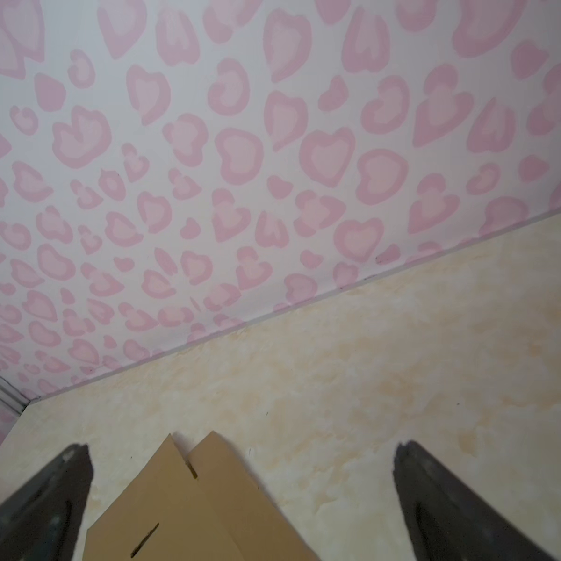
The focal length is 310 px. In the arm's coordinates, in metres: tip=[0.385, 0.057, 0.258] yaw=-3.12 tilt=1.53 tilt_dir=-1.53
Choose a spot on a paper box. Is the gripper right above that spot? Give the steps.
Paper box: pixel (182, 511)
Spot straight below the gripper: below the picture
Gap right in the picture: about -0.194 m
Gap up in the picture: about 0.132 m
Picture right, in the arm's axes = (cos(yaw), sin(yaw)) = (cos(-3.12), sin(-3.12)) = (-1.000, -0.022)
Picture up, in the arm's axes = (-sin(yaw), cos(yaw)) = (0.022, -1.000)
Move = gap right * picture right + gap up * picture up = -0.194 * (-1.000, -0.022) + 0.132 * (0.022, -1.000) = (0.197, -0.128) m
Goal = tip + move = (0.385, 0.057) + (0.197, -0.128) = (0.582, -0.071) m
Length of the move = sqrt(0.197^2 + (-0.128)^2) = 0.235 m
Lined up (within 0.02 m)? 0.235 >= 0.02, so no
